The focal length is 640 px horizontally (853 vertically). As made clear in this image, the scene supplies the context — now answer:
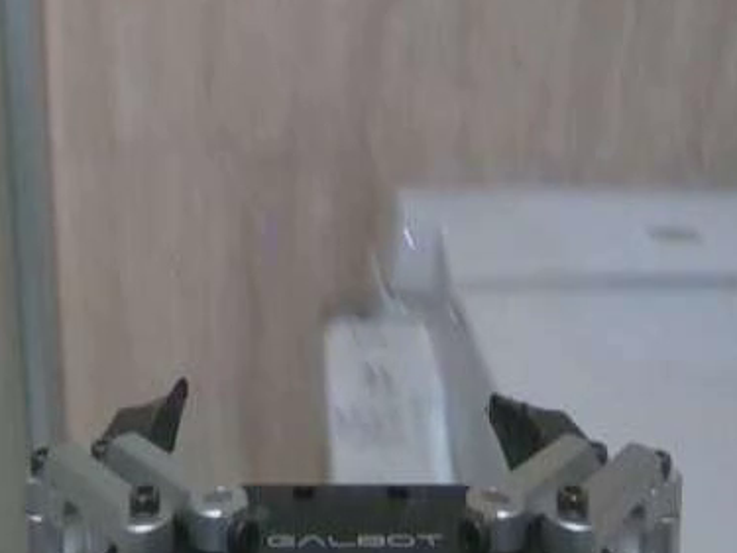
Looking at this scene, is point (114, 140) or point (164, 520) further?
point (114, 140)

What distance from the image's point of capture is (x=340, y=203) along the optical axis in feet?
2.536

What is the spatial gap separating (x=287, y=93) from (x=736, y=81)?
1.801ft

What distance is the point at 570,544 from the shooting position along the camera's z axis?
0.127 m

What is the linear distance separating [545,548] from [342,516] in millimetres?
41

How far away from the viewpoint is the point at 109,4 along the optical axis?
2.325ft

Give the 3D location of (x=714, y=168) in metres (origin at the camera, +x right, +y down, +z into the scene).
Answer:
(0.425, -0.102, 0.824)

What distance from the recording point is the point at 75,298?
0.755m

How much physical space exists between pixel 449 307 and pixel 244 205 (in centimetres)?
33.1

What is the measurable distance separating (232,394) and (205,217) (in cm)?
16.8

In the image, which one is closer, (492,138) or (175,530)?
(175,530)

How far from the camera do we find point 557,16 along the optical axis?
2.534ft

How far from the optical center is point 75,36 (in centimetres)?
70.9

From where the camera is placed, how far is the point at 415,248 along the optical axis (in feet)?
1.960

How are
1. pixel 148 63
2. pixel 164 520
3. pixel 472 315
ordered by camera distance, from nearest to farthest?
pixel 164 520, pixel 472 315, pixel 148 63

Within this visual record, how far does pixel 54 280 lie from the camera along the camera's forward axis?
741 millimetres

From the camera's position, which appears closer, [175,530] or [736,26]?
[175,530]

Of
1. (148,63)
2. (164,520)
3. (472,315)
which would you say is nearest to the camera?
(164,520)

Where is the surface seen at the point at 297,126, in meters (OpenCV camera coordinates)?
(-0.086, -0.134, 0.754)

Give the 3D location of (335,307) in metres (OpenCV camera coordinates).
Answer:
(-0.043, 0.028, 0.792)

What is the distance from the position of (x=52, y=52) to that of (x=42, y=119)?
6.0 cm

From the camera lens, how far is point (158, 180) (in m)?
0.744

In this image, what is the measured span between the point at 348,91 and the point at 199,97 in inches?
6.97
